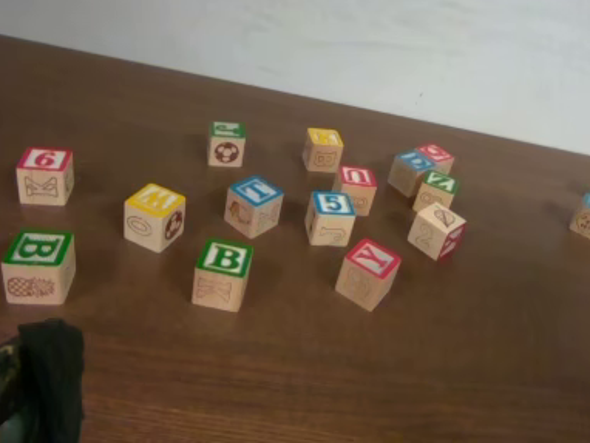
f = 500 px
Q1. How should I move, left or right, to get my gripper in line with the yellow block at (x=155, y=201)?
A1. left

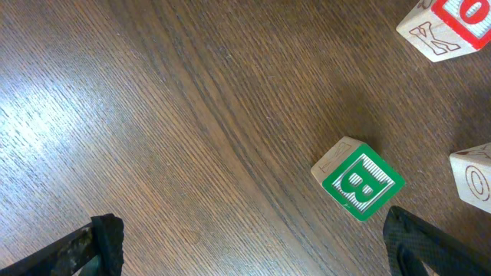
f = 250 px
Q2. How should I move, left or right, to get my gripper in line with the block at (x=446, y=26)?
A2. right

